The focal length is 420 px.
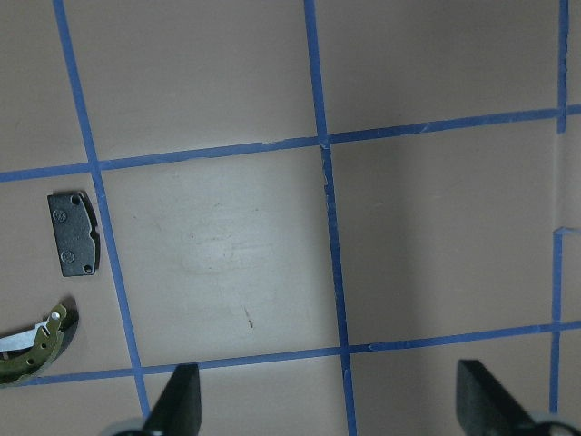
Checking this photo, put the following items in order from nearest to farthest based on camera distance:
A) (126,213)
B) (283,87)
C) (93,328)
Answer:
(283,87), (126,213), (93,328)

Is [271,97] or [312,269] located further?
[312,269]

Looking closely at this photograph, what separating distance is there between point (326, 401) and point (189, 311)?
19.4 centimetres

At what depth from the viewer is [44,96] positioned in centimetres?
42.1

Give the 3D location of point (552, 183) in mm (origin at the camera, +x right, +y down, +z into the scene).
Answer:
(273, -39, 442)

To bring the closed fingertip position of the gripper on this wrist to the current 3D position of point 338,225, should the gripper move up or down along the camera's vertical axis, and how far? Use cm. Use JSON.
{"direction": "up", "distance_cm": 5.1}

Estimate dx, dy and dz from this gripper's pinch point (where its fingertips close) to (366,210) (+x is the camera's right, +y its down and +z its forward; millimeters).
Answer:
(66, -67, 288)

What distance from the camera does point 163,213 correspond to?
448 mm

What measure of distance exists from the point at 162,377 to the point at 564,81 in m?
0.537

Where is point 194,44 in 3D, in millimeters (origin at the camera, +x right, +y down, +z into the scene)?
(-96, -172, 411)

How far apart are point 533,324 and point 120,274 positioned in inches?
18.37

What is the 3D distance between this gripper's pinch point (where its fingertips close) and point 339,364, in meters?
0.348

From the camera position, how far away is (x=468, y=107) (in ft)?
1.395

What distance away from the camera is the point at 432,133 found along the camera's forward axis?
16.95 inches

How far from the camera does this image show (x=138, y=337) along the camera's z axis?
1.573 ft

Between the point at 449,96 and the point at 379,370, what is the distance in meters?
0.311

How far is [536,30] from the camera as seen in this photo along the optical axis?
409 mm

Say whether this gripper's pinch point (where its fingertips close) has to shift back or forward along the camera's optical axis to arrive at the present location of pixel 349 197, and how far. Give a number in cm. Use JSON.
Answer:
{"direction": "forward", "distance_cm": 28.5}

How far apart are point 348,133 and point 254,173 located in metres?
0.104

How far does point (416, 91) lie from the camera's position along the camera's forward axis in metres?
0.422

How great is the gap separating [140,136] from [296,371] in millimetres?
311

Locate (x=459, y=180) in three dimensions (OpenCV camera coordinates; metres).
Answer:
(0.175, -0.041, 0.441)

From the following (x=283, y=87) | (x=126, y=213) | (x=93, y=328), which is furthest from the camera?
(x=93, y=328)

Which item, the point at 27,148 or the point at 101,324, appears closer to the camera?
the point at 27,148

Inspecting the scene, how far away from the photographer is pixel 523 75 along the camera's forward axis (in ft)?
1.373

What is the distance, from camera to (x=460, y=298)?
0.470 metres
